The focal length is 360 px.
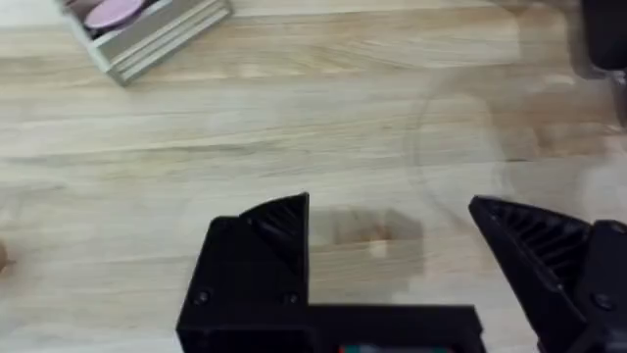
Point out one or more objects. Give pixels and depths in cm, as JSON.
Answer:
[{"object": "wooden tabletop", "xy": [293, 127], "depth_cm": 47.7}]

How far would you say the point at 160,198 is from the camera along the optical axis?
1.491 ft

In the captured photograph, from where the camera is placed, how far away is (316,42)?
19.84 inches

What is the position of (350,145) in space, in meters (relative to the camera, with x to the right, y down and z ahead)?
(0.052, -0.046, 0.472)

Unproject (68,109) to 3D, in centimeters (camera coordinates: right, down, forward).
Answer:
(-32.6, -9.5, 47.9)

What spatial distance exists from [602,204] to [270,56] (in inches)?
18.92

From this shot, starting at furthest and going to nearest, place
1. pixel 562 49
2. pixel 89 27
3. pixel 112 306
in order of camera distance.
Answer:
pixel 562 49 → pixel 89 27 → pixel 112 306

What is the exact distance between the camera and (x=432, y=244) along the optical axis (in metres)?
0.447

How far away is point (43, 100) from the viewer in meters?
0.481

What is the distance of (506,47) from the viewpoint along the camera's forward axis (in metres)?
0.506

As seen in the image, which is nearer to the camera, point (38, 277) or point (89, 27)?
point (38, 277)

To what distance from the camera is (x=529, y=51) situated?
1.658ft

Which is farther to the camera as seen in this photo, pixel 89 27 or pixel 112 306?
pixel 89 27

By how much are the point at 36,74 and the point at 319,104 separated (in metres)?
0.391

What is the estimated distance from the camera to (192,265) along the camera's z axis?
0.438 metres

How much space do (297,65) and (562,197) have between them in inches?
15.43

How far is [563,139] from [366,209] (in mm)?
284

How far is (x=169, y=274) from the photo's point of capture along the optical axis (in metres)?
0.436
